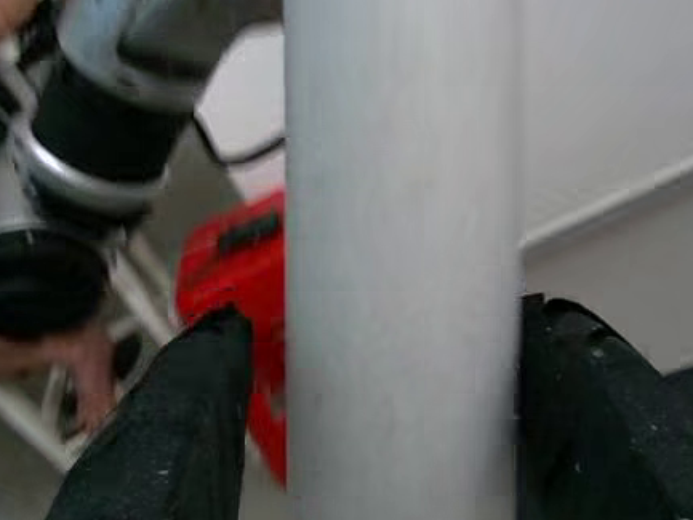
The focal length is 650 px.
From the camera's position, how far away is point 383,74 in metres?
0.080

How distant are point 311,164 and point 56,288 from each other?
23.7 centimetres

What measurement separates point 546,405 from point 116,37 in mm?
194

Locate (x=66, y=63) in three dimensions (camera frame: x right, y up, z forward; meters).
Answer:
(-0.103, 0.072, 0.235)

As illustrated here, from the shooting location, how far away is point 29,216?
267 millimetres

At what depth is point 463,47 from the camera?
3.15 inches

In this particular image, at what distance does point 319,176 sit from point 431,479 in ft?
0.137

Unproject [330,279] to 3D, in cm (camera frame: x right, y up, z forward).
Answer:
(-0.2, -0.3, 8.6)

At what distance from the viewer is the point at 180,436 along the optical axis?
6.8 cm

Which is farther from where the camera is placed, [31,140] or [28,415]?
[28,415]

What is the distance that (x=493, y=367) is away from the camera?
88 millimetres

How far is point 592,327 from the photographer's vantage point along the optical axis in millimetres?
85

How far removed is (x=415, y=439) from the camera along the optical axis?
0.084 m

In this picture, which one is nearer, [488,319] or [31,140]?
[488,319]

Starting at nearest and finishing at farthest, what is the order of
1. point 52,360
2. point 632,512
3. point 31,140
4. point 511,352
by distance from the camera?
point 632,512, point 511,352, point 31,140, point 52,360

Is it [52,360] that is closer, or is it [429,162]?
[429,162]

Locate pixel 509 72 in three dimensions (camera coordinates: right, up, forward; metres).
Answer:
(0.021, 0.024, 0.085)

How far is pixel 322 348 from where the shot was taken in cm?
8.8

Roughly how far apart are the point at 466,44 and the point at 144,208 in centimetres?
22.3

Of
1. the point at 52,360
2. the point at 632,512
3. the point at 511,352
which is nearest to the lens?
the point at 632,512

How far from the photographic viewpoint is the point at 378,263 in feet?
0.271
